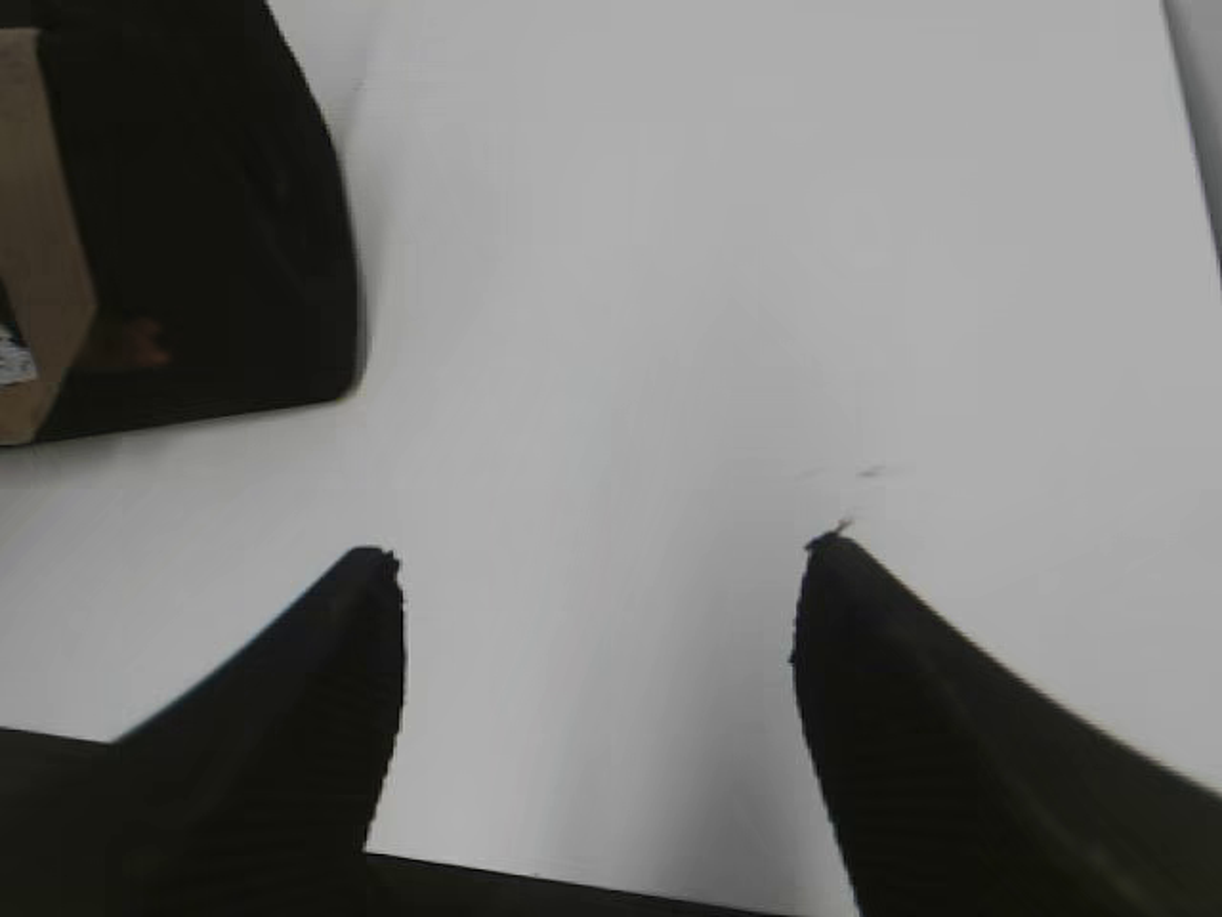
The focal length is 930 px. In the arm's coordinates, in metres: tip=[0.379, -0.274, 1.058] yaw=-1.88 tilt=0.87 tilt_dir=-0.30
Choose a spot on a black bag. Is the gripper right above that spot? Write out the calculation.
Black bag: pixel (193, 230)
Where the gripper would land: (598, 786)
Gap right in the picture ≈ -0.140 m
Gap up in the picture ≈ 0.173 m
Picture right, in the arm's axes = (cos(yaw), sin(yaw)) = (cos(-1.88), sin(-1.88)) = (-0.304, -0.953)
Picture up, in the arm's axes = (-sin(yaw), cos(yaw)) = (0.953, -0.304)
Move = gap right × picture right + gap up × picture up = -0.140 × (-0.304, -0.953) + 0.173 × (0.953, -0.304) = (0.207, 0.081) m
Target = tip + move = (0.379, -0.274) + (0.207, 0.081) = (0.586, -0.193) m
Distance to move = √(0.207² + 0.081²) = 0.222 m
Lined up (within 0.02 m)? 0.222 ≥ 0.02, so no
